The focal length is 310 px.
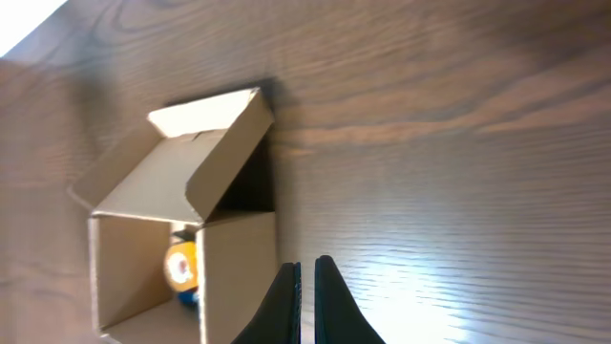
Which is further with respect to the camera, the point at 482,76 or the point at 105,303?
the point at 105,303

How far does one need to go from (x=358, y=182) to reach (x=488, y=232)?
0.354 ft

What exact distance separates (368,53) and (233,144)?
14.5 centimetres

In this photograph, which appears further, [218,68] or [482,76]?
[218,68]

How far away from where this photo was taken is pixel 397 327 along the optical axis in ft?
0.87

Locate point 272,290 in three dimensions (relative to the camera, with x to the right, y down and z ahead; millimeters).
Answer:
(-7, 28, 73)

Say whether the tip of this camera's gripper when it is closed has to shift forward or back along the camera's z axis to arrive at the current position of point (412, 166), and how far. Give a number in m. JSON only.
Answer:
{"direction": "forward", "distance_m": 0.161}

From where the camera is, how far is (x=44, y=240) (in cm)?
69.1

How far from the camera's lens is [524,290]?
0.22 m

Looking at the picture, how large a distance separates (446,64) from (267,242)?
227 mm

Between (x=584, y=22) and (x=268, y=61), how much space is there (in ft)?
0.85

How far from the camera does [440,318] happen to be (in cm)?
24.6

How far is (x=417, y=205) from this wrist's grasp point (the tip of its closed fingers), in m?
0.19

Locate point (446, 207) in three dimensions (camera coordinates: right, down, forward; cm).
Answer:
(11.3, 2.9, 24.2)

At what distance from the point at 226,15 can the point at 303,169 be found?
0.21 metres

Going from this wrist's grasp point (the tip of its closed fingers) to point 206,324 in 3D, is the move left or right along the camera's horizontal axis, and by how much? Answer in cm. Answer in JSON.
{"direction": "left", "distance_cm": 7.6}

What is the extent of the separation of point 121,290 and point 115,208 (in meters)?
0.12

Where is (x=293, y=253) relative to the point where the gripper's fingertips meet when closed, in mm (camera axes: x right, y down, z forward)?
(-9, 51, 228)

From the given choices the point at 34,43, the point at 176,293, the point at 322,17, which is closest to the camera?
the point at 322,17

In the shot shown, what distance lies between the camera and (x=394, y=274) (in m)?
0.27

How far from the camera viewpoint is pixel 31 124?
715mm

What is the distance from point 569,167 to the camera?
201 millimetres

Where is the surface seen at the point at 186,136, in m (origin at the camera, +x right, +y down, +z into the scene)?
(-0.152, -0.045, 0.404)

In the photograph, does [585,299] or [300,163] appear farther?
[300,163]

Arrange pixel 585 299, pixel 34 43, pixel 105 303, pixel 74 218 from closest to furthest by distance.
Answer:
pixel 585 299 < pixel 105 303 < pixel 74 218 < pixel 34 43

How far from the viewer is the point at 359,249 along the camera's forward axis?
283mm

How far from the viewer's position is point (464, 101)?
23.4 centimetres
